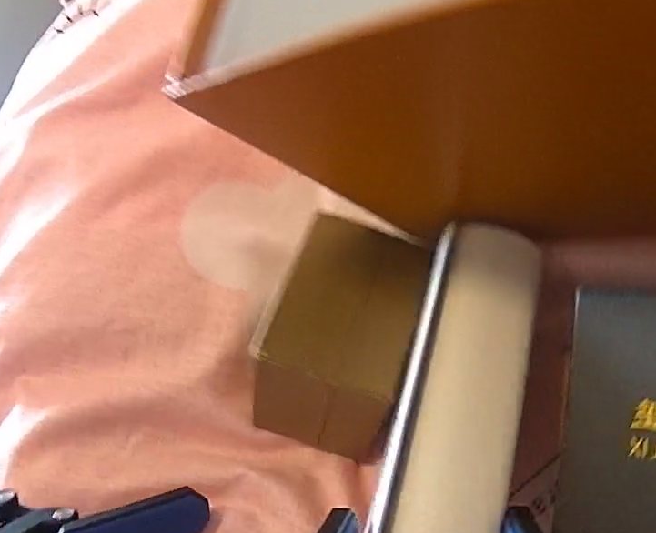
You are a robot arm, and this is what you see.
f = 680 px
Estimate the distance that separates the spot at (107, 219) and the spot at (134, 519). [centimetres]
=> 11.9 centimetres
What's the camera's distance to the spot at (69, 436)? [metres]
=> 0.229 metres
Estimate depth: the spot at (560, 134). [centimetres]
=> 15.1 centimetres
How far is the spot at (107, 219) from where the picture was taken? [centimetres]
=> 25.7 centimetres
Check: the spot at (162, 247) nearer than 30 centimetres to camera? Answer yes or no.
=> yes
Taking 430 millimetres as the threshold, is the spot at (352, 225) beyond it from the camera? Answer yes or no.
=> no
